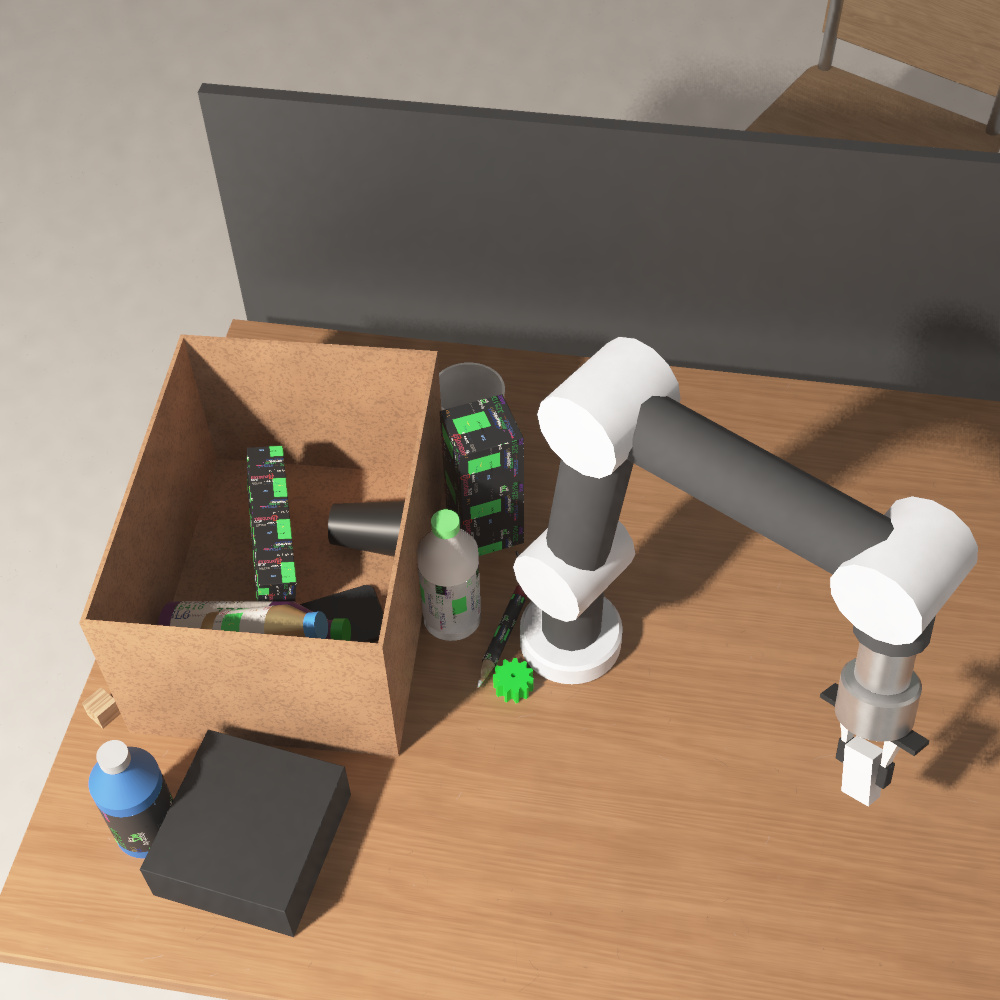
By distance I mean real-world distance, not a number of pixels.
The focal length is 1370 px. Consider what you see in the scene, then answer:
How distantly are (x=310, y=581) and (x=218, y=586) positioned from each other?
4.30 inches

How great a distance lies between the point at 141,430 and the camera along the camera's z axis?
9.552 feet

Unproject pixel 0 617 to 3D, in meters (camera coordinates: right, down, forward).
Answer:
(-0.954, 0.224, 2.620)

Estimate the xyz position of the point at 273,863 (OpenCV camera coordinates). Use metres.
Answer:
(-0.222, 0.357, 1.347)

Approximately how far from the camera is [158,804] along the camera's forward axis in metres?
1.37

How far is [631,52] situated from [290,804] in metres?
2.87

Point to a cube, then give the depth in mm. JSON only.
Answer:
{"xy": [101, 708], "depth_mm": 1502}

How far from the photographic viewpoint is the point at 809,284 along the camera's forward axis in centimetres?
179.1

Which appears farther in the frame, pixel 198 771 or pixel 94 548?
pixel 94 548

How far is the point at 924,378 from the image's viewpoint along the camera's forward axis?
1888 mm

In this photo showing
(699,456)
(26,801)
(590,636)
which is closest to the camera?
(699,456)

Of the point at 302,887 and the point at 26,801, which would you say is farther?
the point at 26,801

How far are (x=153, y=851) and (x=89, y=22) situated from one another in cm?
313.9

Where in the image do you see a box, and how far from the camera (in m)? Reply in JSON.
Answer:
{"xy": [248, 832], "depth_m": 1.367}

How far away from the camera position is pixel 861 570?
115.2 cm

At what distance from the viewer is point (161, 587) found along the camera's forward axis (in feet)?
5.15

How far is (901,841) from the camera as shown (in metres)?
1.42

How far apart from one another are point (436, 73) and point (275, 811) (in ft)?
8.99

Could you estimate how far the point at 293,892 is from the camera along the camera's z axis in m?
1.33
